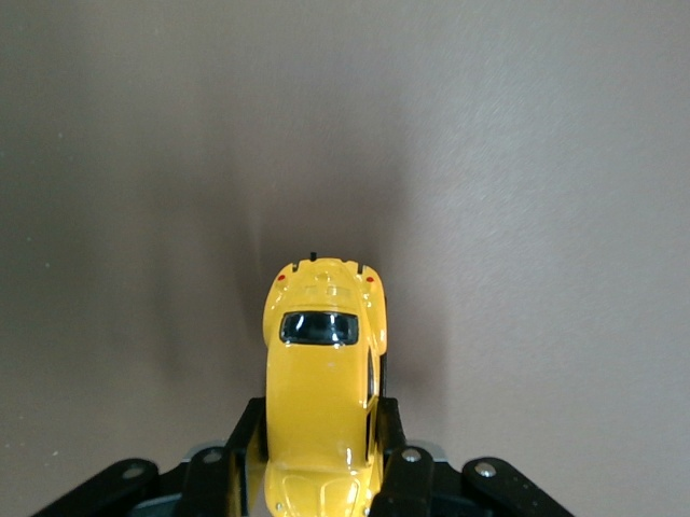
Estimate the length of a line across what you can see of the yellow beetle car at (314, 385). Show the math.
True size: about 4.1 cm
Endpoints: (266, 385), (382, 385)
Size in pixels = 382 - 266 = 116 px
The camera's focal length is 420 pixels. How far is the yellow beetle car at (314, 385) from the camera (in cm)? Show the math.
Distance = focal length * true size / size in pixels = 420 * 4.1 / 116 = 14.8 cm
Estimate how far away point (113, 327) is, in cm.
18.2
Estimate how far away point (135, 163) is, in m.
0.168
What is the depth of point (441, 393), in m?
0.177
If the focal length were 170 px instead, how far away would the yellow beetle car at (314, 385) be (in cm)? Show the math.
Distance = focal length * true size / size in pixels = 170 * 4.1 / 116 = 6.0 cm
